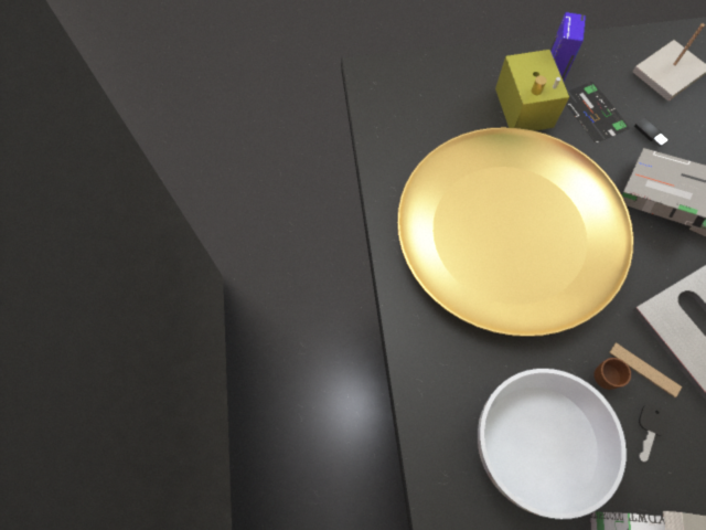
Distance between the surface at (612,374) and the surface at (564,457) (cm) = 10.7
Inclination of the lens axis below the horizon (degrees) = 67
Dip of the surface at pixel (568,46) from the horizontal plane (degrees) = 90
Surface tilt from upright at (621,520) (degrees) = 0
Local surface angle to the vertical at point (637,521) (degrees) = 90
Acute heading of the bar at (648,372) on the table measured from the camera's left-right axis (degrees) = 39
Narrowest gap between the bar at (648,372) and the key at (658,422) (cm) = 2.0
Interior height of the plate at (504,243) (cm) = 2.3
